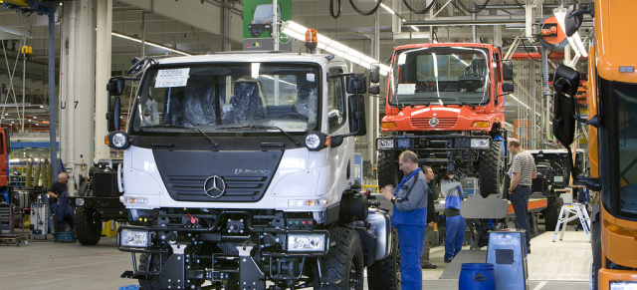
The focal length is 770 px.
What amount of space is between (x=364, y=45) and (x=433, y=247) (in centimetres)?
1278

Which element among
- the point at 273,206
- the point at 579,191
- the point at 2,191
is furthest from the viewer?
the point at 579,191

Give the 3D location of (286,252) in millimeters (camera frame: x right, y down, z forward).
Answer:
(-272, 904, 6449)

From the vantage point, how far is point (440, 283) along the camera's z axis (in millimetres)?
9727

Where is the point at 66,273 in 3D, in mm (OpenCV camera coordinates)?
(-3717, 1892, 11297)

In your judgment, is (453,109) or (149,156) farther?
(453,109)

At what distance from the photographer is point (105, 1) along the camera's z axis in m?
17.9

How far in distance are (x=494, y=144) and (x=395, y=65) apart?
2.09m

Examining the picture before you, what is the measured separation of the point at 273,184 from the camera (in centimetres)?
650

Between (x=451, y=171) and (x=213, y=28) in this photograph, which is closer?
(x=451, y=171)

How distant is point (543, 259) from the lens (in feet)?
38.5

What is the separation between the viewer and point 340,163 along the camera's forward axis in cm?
723

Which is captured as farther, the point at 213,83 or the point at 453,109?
the point at 453,109

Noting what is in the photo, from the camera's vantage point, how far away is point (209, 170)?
659cm

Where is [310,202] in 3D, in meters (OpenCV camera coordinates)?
(-0.07, 0.49, 6.45)

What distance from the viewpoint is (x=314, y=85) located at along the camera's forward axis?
686 centimetres

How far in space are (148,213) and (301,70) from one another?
191 cm

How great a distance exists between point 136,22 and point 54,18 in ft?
26.1

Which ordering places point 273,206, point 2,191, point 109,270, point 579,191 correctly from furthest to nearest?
point 579,191 > point 2,191 > point 109,270 > point 273,206

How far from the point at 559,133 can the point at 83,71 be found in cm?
1443

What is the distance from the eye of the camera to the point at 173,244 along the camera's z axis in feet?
21.8

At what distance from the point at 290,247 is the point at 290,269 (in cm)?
22

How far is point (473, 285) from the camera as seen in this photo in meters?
7.62
